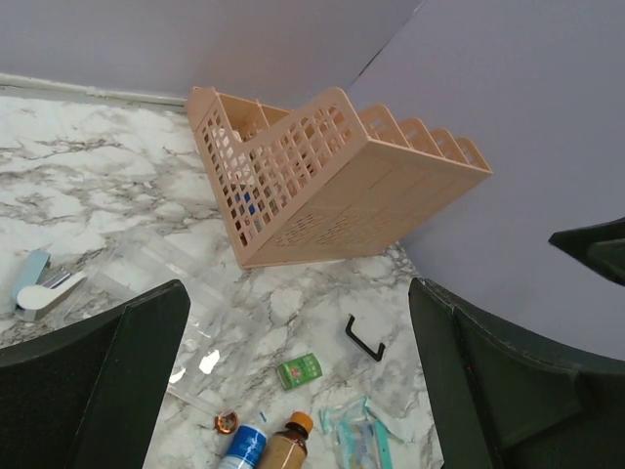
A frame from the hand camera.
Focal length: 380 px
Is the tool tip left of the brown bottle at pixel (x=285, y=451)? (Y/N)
N
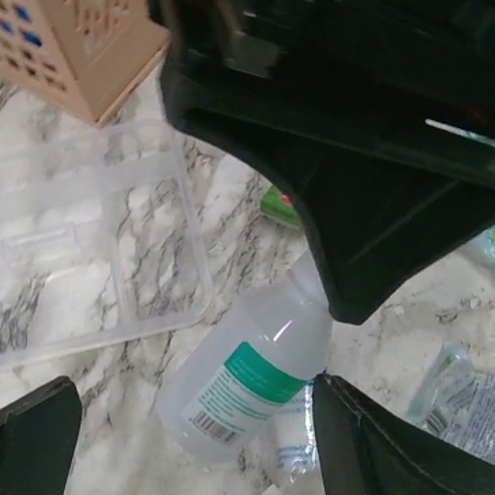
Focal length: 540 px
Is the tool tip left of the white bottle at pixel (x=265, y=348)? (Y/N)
Y
